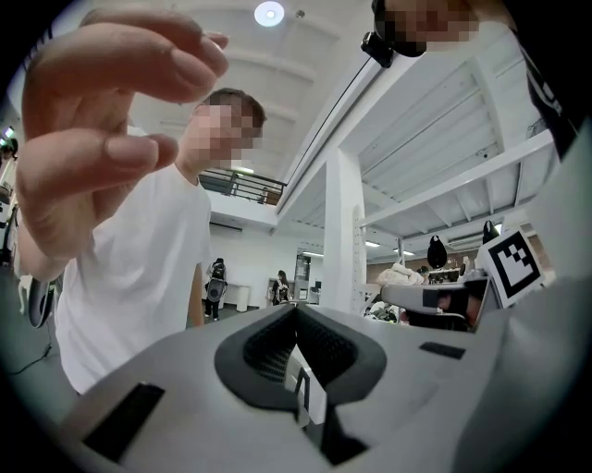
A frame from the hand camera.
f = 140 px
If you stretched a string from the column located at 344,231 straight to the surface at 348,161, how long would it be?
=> 0.76m
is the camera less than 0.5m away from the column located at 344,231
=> No
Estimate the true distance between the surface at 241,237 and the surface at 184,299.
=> 4.42m
